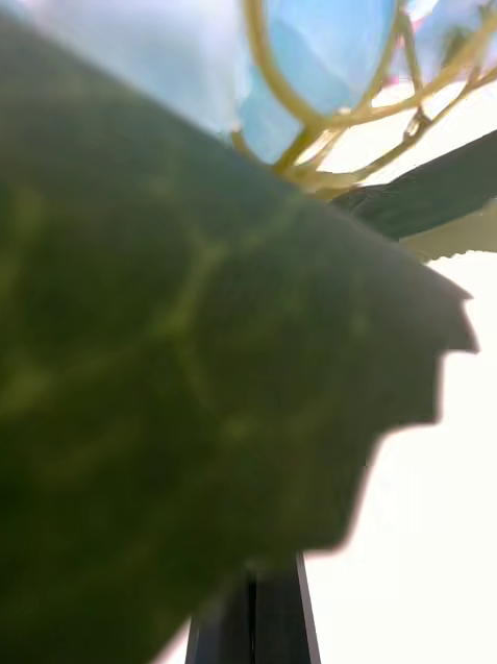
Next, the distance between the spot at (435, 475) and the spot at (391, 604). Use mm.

Estimated: 92 millimetres.

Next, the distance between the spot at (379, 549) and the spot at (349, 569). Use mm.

Estimated: 29 millimetres.

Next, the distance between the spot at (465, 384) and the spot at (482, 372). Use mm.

Estimated: 15 millimetres.

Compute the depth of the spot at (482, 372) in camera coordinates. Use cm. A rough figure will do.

The spot at (482, 372) sits about 30 centimetres away.

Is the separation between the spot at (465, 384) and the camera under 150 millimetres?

no

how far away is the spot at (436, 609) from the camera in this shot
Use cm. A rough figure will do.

About 26 centimetres from the camera.

